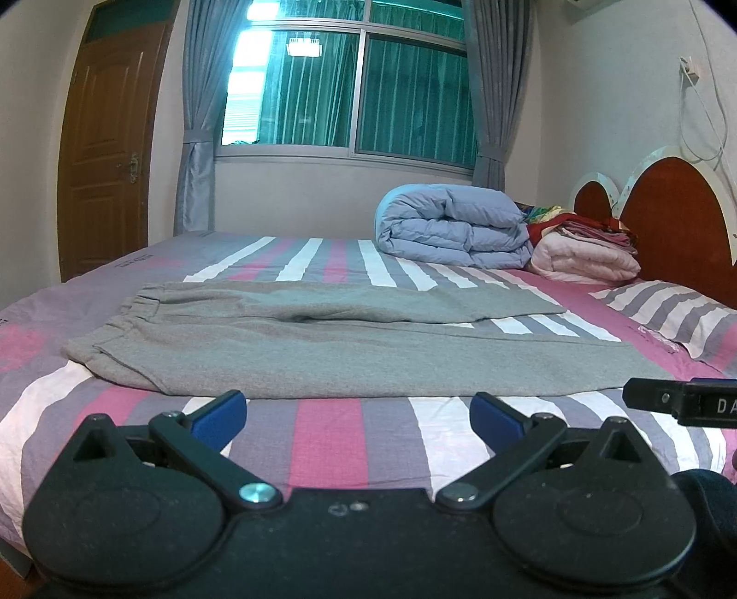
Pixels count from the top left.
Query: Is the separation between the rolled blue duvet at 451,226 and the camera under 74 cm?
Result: no
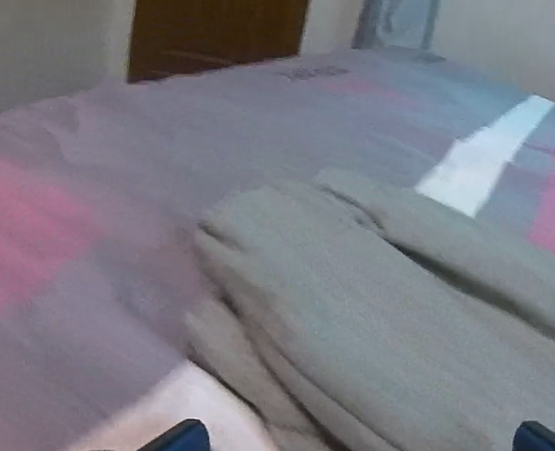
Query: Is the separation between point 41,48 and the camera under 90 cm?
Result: no
